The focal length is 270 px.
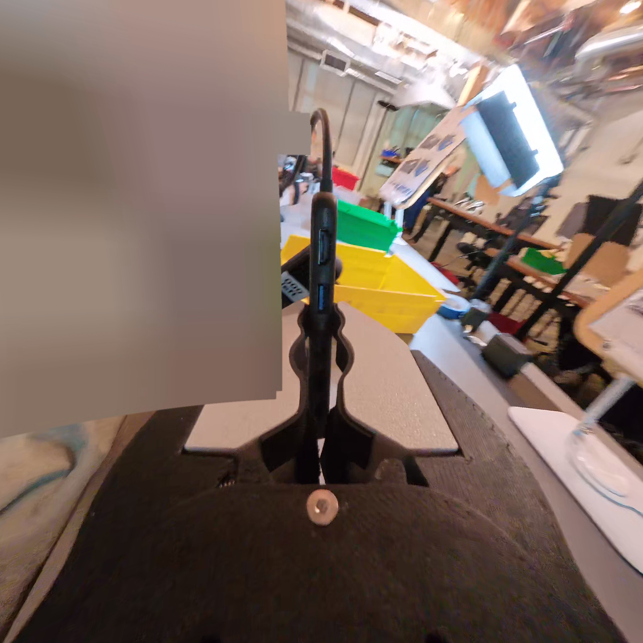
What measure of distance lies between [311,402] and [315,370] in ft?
0.06

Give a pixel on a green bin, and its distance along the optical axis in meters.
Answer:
(365, 226), 0.928 meters

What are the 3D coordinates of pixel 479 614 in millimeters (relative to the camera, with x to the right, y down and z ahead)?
(23, 42, 39)

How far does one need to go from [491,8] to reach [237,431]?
6.10 metres

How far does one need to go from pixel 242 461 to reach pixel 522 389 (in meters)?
0.63

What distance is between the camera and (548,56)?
3801 millimetres

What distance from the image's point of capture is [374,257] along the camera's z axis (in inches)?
25.78

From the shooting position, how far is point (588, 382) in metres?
2.15

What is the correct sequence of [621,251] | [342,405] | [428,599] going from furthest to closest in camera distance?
[621,251] > [342,405] > [428,599]

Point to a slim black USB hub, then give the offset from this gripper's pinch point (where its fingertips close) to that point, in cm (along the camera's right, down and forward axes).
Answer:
(323, 250), offset (0.1, -2.2, -3.0)

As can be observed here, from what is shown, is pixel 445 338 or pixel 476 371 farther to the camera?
pixel 445 338

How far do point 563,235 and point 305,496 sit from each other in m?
3.45

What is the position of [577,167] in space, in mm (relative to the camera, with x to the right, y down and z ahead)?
(4163, -2493, 4380)

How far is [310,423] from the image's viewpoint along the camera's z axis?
0.13 metres

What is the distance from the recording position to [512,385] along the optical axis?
534 millimetres

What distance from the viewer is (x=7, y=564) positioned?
0.17 m

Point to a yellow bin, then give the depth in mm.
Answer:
(376, 278), 692 mm

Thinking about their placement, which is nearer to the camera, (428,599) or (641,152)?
(428,599)

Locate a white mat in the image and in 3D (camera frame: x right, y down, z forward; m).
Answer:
[573,473], at (0.355, 0.214, 0.381)

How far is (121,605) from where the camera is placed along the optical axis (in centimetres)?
3.9

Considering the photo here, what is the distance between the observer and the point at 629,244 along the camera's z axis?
4.484 ft
